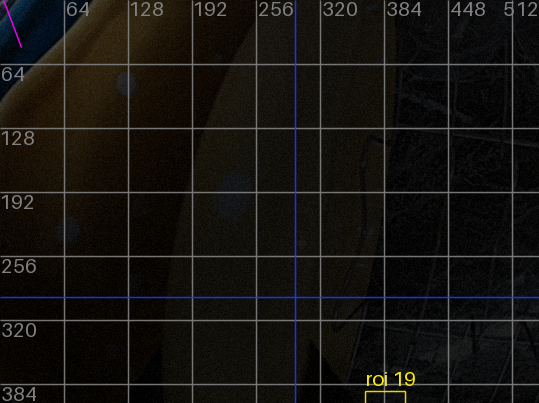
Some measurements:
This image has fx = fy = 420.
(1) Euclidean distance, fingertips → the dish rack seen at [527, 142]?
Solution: 0.213 metres
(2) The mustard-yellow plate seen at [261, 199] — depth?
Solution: 0.072 metres
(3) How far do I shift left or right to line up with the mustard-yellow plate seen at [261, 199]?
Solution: 0.004 metres right
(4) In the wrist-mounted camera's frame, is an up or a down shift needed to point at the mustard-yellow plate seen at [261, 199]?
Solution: up
